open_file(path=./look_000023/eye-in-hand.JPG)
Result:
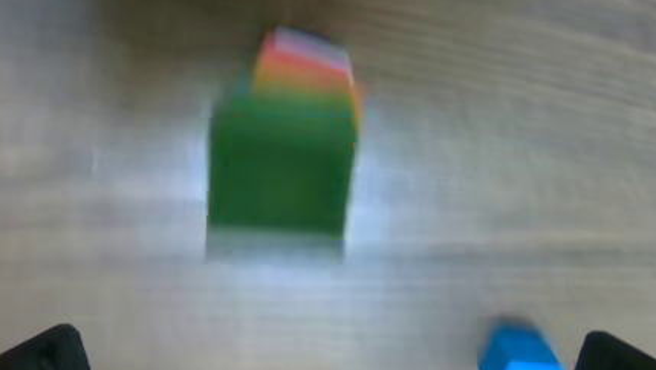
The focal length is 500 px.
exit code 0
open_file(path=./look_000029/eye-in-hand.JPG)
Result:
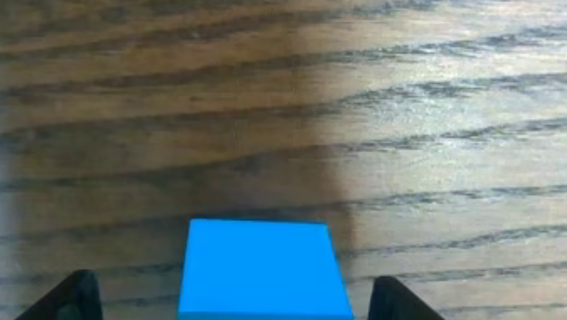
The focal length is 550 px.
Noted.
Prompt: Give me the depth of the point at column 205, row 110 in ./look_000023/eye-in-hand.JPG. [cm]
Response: 18.8

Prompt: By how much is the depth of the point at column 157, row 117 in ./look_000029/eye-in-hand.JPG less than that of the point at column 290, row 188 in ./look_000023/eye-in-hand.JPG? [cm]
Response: 2.2

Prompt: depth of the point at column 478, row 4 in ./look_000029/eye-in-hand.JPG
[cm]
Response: 9.0

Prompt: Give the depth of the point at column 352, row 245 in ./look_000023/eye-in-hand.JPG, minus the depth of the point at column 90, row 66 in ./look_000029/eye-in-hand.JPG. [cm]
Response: 12.6

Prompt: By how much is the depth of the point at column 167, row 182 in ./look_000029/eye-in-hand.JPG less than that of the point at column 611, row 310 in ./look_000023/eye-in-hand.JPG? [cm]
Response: 13.7

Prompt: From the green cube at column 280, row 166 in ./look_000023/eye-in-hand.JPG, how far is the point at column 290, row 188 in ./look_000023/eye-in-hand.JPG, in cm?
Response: 0.6

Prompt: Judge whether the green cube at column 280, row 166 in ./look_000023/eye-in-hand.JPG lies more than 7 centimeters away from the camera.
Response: yes

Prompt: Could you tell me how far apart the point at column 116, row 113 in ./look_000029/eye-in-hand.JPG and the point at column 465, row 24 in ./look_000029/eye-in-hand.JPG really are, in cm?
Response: 5.9

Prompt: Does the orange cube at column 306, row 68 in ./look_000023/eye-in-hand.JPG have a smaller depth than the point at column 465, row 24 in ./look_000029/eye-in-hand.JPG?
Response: no

